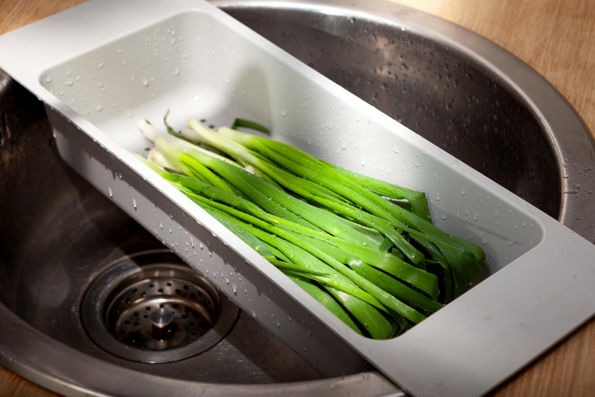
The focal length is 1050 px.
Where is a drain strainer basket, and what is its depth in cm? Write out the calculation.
Pixel: (155, 309)
Endpoints: (82, 302), (236, 316)
Apparent size = sqrt((236 - 82)^2 + (316 - 302)^2) = 155 px
Real size ≈ 11.3 cm
Distance = focal length * real size / apparent size = 1050 * 11.3 / 155 = 76.5 cm
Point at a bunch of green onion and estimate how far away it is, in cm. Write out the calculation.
Pixel: (321, 223)
Endpoints: (138, 124), (457, 295)
Apparent size = sqrt((457 - 138)^2 + (295 - 124)^2) = 362 px
Real size ≈ 22.7 cm
Distance = focal length * real size / apparent size = 1050 * 22.7 / 362 = 65.8 cm
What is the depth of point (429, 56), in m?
0.79
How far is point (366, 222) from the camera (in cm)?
66.0
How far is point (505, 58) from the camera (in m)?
0.75
